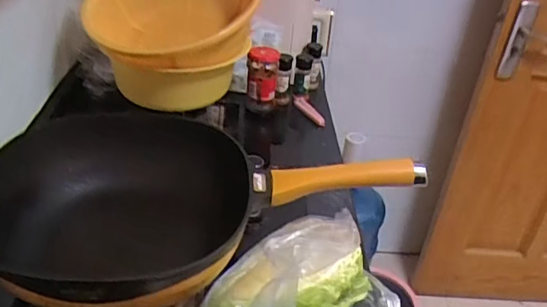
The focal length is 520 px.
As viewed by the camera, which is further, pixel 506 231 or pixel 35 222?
pixel 506 231

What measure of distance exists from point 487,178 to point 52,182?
1.17 metres

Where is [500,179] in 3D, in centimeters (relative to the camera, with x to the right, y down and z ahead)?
(64.1, 7.4, 146.2)

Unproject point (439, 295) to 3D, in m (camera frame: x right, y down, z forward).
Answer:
(0.558, 0.478, 1.741)

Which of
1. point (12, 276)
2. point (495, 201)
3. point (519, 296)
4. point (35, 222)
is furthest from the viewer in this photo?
point (519, 296)

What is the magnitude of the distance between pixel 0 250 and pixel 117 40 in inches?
23.74

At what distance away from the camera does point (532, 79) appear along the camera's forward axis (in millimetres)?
1276

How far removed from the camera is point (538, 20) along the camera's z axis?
3.972ft

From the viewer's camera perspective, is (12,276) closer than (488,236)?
Yes

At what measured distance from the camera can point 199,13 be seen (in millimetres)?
1059

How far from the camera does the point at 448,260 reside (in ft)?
5.43

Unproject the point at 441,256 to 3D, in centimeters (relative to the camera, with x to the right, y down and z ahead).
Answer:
(53.4, 32.6, 164.5)

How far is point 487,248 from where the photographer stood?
1.63 m

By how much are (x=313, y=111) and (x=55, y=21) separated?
0.55m

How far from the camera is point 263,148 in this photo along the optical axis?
1.13 m

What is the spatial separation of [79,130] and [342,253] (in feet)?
1.34

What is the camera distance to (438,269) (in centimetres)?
168.4

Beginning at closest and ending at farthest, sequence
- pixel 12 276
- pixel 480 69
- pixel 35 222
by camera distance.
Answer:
pixel 12 276, pixel 35 222, pixel 480 69

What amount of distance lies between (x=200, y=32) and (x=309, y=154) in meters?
0.34

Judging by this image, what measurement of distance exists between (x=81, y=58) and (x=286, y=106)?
436mm

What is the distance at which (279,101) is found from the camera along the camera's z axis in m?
1.12

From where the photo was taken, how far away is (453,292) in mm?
1740
